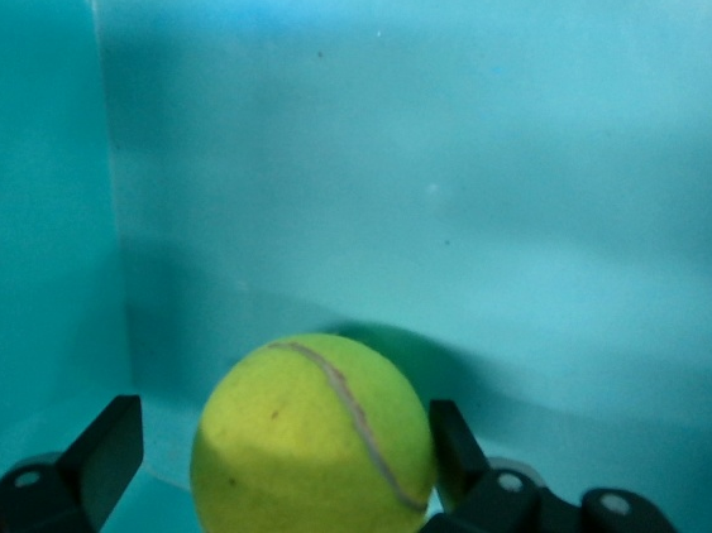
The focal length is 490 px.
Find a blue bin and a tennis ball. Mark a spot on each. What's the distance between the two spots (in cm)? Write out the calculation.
Blue bin: at (433, 144), depth ≈ 12.3 cm
Tennis ball: at (314, 443), depth ≈ 12.0 cm
Gap in the image plane ≈ 8.0 cm
Depth gap = 12.3 - 12.0 = 0.3 cm
Distance = √(gap in the image plane² + depth gap²) = √(8.0² + 0.3²) = 8.0 cm
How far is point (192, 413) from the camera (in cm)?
19.0
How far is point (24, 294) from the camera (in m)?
0.14
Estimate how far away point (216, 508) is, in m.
0.12
